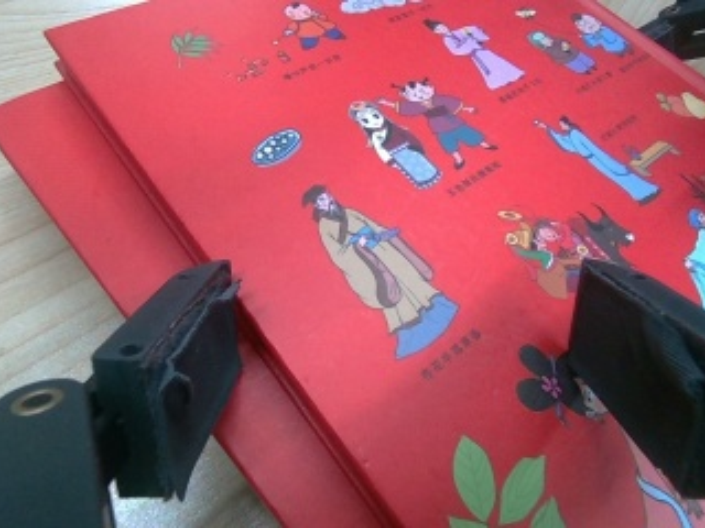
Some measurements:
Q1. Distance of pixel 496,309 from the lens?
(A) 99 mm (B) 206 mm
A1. (A) 99 mm

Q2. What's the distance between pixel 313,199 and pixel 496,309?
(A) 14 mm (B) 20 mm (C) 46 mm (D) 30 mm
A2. (C) 46 mm

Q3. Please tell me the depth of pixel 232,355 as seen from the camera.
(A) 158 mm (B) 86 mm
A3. (B) 86 mm

